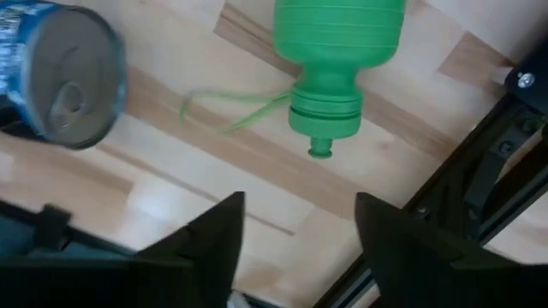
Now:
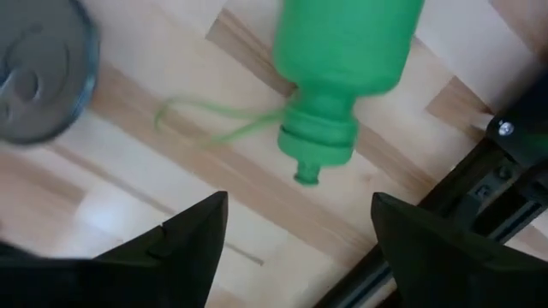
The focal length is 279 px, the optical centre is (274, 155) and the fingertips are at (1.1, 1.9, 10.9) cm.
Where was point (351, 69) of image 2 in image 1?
[345, 46]
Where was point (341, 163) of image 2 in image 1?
[351, 135]
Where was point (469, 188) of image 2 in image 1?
[491, 145]
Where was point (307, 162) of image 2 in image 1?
[318, 138]
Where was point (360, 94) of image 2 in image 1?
[360, 67]
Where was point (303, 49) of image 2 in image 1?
[298, 33]
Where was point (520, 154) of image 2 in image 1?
[543, 105]
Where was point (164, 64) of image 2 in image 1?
[181, 62]
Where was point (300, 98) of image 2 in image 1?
[305, 79]
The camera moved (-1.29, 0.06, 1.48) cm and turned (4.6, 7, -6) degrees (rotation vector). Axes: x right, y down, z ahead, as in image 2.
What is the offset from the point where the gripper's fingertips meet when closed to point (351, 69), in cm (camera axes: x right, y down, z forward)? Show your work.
Match in image 1: (345, 46)
Lens distortion: small
Corrected for the turn = (345, 46) rotated by (-4.6, -7, 6) degrees = (318, 79)
Disparity in x = 318 − 351 = -33 px
Pixels from centre = 318 − 274 = 44 px
Depth = (focal length × move right − pixels from centre × move ahead) ÷ disparity = (279 × (-1.29) − 44 × 1.48) ÷ (-33) = (-359.91 − 65.12) ÷ (-33) = -425.03 ÷ (-33) = 12.9 cm
Right of the camera = (x − centre x) × depth ÷ focal length = (351 − 274) × 12.9 ÷ 279 = 3.6 cm
Down from the camera = (y − centre y) × depth ÷ focal length = (69 − 155) × 12.9 ÷ 279 = -4.0 cm
Offset = (right, down, depth) − fingertips = (3.6, -4.0, 12.9) − (1.1, 1.9, 10.9) = (2.5, -5.9, 2.0) cm
Would closing now pinch that exact spot? no
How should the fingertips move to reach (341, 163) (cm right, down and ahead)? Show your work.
Match in image 1: (351, 135)
Lens distortion: small
Corrected for the turn = (351, 135) rotated by (-4.6, -7, 6) degrees = (316, 164)
Disparity in x = 316 − 341 = -25 px
Pixels from centre = 316 − 274 = 42 px
Depth = (focal length × move right − pixels from centre × move ahead) ÷ disparity = (279 × (-1.29) − 42 × 1.48) ÷ (-25) = (-359.91 − 62.16) ÷ (-25) = -422.07 ÷ (-25) = 16.9 cm
Right of the camera = (x − centre x) × depth ÷ focal length = (341 − 274) × 16.9 ÷ 279 = 4.1 cm
Down from the camera = (y − centre y) × depth ÷ focal length = (163 − 155) × 16.9 ÷ 279 = 0.5 cm
Offset = (right, down, depth) − fingertips = (4.1, 0.5, 16.9) − (1.1, 1.9, 10.9) = (3.0, -1.4, 6.0) cm
Would closing now pinch that exact spot? no
